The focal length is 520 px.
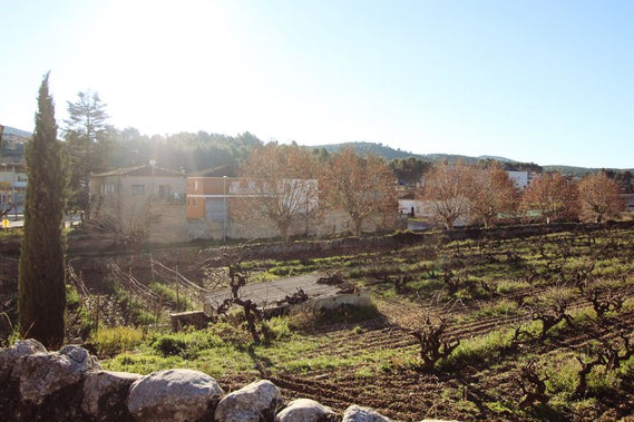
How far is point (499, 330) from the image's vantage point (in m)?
11.4

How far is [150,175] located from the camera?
108 ft

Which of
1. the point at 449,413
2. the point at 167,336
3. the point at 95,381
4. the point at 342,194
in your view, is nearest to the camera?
the point at 95,381

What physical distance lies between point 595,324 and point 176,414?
11.3 metres

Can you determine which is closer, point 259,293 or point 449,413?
point 449,413

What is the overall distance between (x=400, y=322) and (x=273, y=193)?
21.2 meters

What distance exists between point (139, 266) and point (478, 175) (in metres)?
32.3

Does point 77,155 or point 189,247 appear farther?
point 77,155

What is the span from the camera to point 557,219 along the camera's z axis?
170ft

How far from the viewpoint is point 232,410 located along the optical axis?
323cm

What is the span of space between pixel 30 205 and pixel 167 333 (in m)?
3.76

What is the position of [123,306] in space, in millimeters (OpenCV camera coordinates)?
(-5562, 2753, 15393)

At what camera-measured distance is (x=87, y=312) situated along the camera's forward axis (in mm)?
13794

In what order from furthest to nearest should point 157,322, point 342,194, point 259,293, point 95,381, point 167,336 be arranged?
1. point 342,194
2. point 259,293
3. point 157,322
4. point 167,336
5. point 95,381

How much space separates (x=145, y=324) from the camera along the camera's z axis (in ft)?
40.8

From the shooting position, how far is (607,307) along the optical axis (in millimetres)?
12354

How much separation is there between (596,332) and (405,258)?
567 inches

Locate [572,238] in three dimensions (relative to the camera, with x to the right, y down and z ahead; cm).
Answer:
(1668, 182, 3325)

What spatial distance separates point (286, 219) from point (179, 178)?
742cm

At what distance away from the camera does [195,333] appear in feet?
37.0

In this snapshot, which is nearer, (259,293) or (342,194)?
(259,293)

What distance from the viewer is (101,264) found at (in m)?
22.8

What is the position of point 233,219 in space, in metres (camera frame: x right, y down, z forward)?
(-5.39, 0.57, 34.19)
